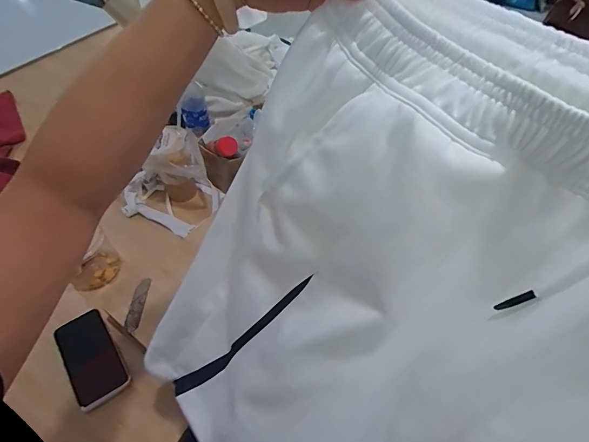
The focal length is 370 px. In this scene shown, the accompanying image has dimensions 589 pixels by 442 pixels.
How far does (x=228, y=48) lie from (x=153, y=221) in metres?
0.473

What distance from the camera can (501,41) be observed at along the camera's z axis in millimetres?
210

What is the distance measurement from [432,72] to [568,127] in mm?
75

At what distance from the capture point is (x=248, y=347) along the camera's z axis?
0.360 metres

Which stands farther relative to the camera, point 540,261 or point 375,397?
point 375,397

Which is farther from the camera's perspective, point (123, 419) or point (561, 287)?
point (123, 419)

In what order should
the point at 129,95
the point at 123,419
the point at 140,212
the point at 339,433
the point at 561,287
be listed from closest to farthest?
1. the point at 561,287
2. the point at 129,95
3. the point at 339,433
4. the point at 123,419
5. the point at 140,212

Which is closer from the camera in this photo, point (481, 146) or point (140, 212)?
point (481, 146)

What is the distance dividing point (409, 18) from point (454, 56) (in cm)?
3.5

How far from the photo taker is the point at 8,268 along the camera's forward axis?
0.264 metres

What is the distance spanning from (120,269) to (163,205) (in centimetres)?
17.3

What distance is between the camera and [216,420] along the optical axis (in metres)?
0.401

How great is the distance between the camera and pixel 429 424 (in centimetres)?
27.5

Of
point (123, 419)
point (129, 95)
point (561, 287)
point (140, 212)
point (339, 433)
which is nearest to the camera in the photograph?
point (561, 287)

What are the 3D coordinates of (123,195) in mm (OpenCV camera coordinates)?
(-377, -57, 805)

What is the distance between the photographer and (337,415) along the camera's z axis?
0.316 metres

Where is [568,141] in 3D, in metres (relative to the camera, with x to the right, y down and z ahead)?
(0.140, -0.040, 0.186)

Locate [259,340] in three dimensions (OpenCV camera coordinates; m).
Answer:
(-0.034, 0.114, 0.350)

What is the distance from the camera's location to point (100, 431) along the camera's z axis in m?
0.559

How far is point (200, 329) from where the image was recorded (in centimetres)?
41.3

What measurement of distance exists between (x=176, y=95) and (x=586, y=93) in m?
0.280

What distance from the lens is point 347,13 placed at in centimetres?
23.5

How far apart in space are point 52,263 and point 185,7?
21.4 centimetres
